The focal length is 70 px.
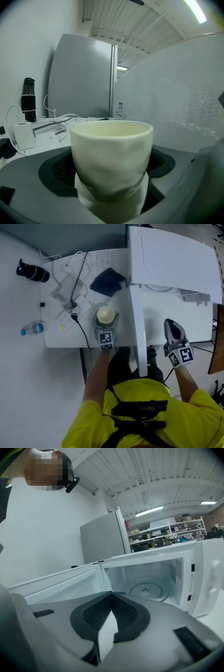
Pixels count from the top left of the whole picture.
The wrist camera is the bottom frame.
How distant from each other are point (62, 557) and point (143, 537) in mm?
3624

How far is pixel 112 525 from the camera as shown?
2.030ft

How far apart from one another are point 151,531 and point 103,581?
3.348 meters

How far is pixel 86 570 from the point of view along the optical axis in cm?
20.2

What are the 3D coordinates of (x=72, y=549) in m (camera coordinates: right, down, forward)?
(-0.494, -0.128, 0.749)

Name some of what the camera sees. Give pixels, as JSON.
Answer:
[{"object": "turntable", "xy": [146, 590]}]

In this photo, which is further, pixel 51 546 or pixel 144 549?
pixel 144 549

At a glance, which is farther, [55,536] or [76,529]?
[76,529]

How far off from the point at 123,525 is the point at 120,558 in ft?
1.546

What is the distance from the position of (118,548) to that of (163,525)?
2.941m

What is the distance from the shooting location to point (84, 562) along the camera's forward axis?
0.864 metres

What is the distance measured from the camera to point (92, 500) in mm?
1226

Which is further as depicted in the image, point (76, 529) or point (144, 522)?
point (144, 522)

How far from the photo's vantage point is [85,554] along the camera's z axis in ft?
2.561

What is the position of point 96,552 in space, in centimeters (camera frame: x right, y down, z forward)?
(-16.7, -8.5, 71.9)

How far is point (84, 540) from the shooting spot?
0.757m

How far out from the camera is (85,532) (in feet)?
2.414

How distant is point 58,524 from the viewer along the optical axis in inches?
23.87
